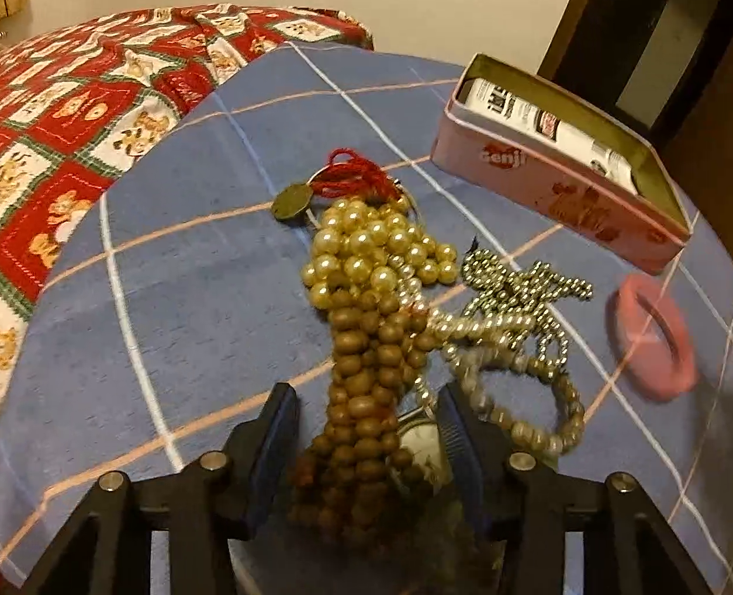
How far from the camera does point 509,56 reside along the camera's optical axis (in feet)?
3.41

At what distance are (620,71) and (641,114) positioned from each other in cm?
46.7

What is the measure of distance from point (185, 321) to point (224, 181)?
0.274ft

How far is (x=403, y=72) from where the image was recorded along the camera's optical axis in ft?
0.93

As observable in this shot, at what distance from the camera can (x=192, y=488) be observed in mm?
63

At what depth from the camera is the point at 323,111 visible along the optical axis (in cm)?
22.4

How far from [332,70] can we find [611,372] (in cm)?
29.7

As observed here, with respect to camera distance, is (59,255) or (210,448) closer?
(210,448)

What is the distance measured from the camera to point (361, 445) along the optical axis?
10.6cm

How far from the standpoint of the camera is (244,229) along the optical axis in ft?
0.52

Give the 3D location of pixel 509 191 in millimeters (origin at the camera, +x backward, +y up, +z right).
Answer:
(-210, 67, 91)

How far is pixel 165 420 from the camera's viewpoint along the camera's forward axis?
0.10 metres

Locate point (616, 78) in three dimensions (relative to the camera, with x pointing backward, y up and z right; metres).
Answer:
(-1.950, 1.757, 2.008)

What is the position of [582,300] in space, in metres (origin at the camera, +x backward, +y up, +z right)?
(-0.177, -0.002, 0.122)

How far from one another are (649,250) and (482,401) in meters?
0.18

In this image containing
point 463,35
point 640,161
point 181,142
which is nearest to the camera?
point 181,142

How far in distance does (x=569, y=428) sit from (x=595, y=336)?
65 millimetres

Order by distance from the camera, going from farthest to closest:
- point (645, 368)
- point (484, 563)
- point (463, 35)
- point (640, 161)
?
point (463, 35) > point (640, 161) > point (645, 368) > point (484, 563)

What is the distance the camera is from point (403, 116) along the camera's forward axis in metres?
0.24

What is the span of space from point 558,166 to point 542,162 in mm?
11

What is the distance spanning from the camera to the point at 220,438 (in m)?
0.11

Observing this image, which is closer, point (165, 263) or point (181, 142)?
point (165, 263)

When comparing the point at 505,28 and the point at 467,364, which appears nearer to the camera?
the point at 467,364
